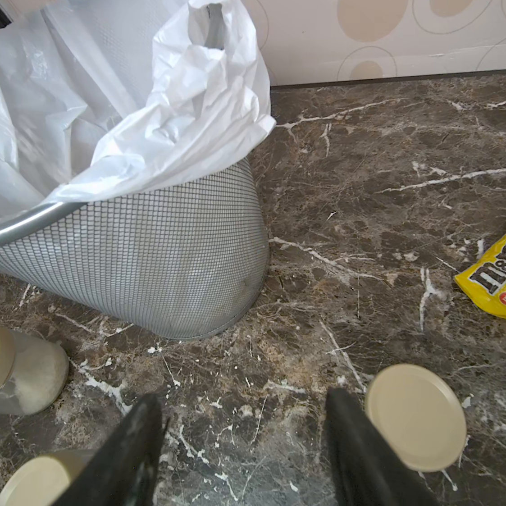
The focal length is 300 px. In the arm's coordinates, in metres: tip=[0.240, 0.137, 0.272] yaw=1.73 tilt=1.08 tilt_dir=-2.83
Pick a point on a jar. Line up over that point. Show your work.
Jar: pixel (2, 371)
Going straight down, the gripper lands at: (316, 438)
Error right in the picture ≈ -0.317 m
Error up in the picture ≈ 0.053 m
Picture right, in the arm's axes = (cos(yaw), sin(yaw)) = (cos(1.73), sin(1.73)) = (-0.159, 0.987)
Picture up, in the arm's axes = (-sin(yaw), cos(yaw)) = (-0.987, -0.159)
Move = error right × picture right + error up × picture up = -0.317 × (-0.159, 0.987) + 0.053 × (-0.987, -0.159) = (-0.002, -0.321) m
Target = tip + move = (0.240, 0.137) + (-0.002, -0.321) = (0.238, -0.184) m
Distance to move = √((-0.002)² + (-0.321)²) = 0.321 m
Lined up already (within 0.02 m)? 0.321 ≥ 0.02, so no
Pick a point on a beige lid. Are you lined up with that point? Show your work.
Beige lid: pixel (44, 476)
Going straight down, the gripper lands at: (316, 438)
Error right in the picture ≈ -0.214 m
Error up in the picture ≈ -0.028 m
Picture right, in the arm's axes = (cos(yaw), sin(yaw)) = (cos(1.73), sin(1.73)) = (-0.159, 0.987)
Picture up, in the arm's axes = (-sin(yaw), cos(yaw)) = (-0.987, -0.159)
Move = error right × picture right + error up × picture up = -0.214 × (-0.159, 0.987) + (-0.028) × (-0.987, -0.159) = (0.062, -0.207) m
Target = tip + move = (0.240, 0.137) + (0.062, -0.207) = (0.302, -0.070) m
Distance to move = √(0.062² + (-0.207)²) = 0.216 m
Lined up (within 0.02 m)? 0.216 ≥ 0.02, so no
